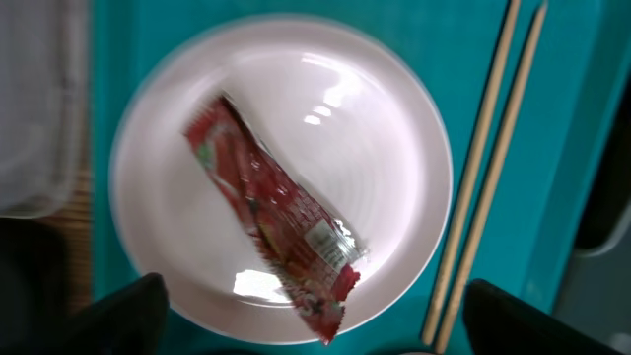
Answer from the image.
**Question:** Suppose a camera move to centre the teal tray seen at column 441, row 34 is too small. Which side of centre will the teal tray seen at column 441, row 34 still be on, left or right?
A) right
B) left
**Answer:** A

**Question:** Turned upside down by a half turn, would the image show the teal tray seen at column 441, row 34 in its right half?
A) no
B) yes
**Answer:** A

